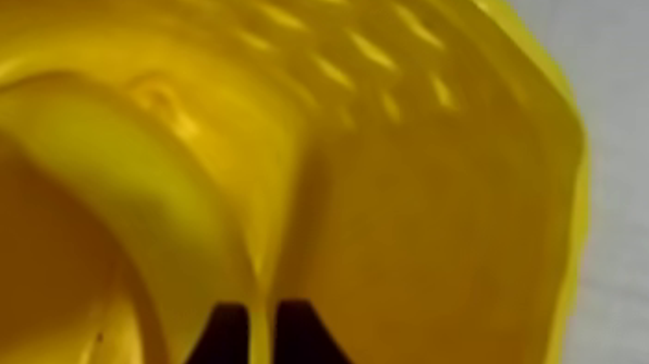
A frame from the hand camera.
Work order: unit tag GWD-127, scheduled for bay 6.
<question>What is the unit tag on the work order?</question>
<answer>The unit tag is GWD-127.</answer>
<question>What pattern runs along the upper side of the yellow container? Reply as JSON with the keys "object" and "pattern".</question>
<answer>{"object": "yellow container", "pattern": "rows of small slanted slots"}</answer>
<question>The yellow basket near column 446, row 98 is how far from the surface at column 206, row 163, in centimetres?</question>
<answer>9.2 cm</answer>
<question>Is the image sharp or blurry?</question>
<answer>The image is blurry, with soft edges throughout.</answer>
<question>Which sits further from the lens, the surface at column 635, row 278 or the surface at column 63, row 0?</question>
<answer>the surface at column 635, row 278</answer>
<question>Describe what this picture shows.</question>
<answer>A close view into a yellow basket with a curved, greenish-yellow object like a banana on the left and two dark gripper tips at the bottom edge.</answer>
